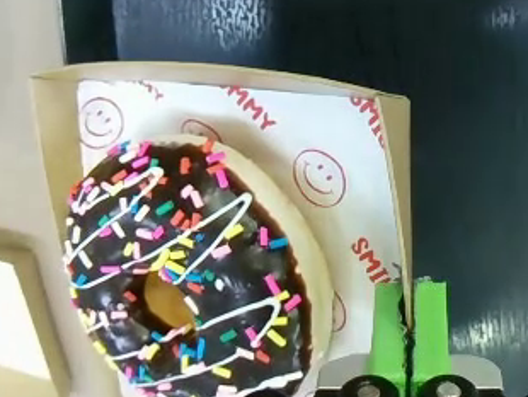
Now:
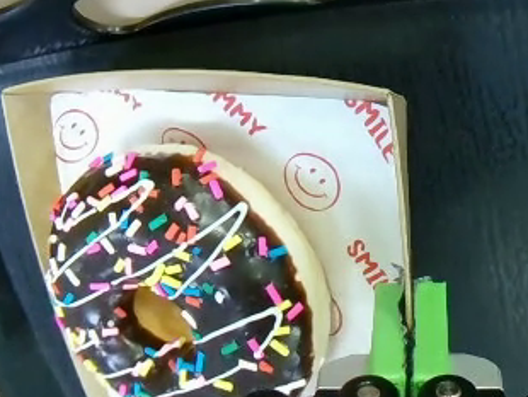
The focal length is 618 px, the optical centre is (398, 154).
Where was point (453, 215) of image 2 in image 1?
[478, 36]
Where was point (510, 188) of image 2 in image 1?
[518, 21]
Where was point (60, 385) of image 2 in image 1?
hidden
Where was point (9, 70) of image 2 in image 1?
out of view
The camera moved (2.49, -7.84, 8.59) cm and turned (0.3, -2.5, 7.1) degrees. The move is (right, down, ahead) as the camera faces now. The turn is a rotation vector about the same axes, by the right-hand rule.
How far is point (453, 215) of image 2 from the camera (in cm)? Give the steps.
Match in image 1: (478, 36)
Lens distortion: small
With the camera's turn undone = (478, 36) rotated by (-0.3, 2.5, -7.1) degrees = (490, 28)
Parallax in y = 28 - 215 = -187 px
Pixels from centre = 28 - 154 = -126 px
Depth = (focal length * move down - pixels from centre * move ahead) / parallax = (618 * (-7.84) - (-126) * 8.59) / (-187) = (-4845.12 - (-1082.34)) / (-187) = -3762.78 / (-187) = 20.1 cm
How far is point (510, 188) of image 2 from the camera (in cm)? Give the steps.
Match in image 1: (518, 21)
Lens distortion: small
With the camera's turn undone = (518, 21) rotated by (-0.3, 2.5, -7.1) degrees = (529, 8)
Parallax in y = 8 - 188 = -180 px
Pixels from centre = 8 - 154 = -146 px
Depth = (focal length * move down - pixels from centre * move ahead) / parallax = (618 * (-7.84) - (-146) * 8.59) / (-180) = (-4845.12 - (-1254.14)) / (-180) = -3590.98 / (-180) = 19.9 cm
